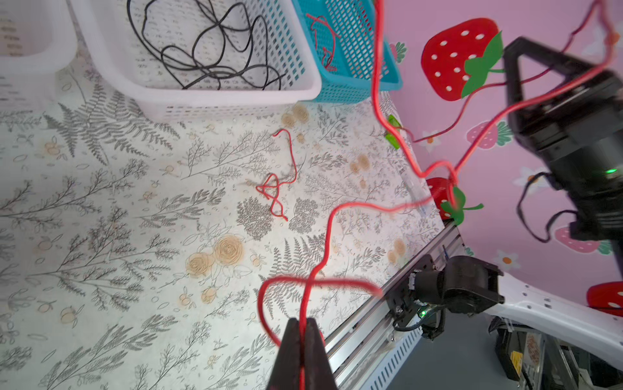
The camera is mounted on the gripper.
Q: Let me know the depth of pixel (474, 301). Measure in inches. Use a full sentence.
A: Along the camera's viewing axis, pixel (474, 301) is 14.6 in out.
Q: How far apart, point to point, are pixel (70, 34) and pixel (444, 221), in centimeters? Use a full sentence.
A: In the real scene, pixel (70, 34) and pixel (444, 221) are separated by 81.6 cm, point to point.
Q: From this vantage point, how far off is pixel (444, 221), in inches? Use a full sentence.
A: Measured from the camera, pixel (444, 221) is 26.4 in away.
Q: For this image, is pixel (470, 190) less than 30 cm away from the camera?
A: no
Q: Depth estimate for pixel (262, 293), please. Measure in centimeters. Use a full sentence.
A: Seen from the camera, pixel (262, 293) lies at a depth of 30.1 cm.
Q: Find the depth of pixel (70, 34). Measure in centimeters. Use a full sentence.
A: The distance from the camera to pixel (70, 34) is 18.1 cm.
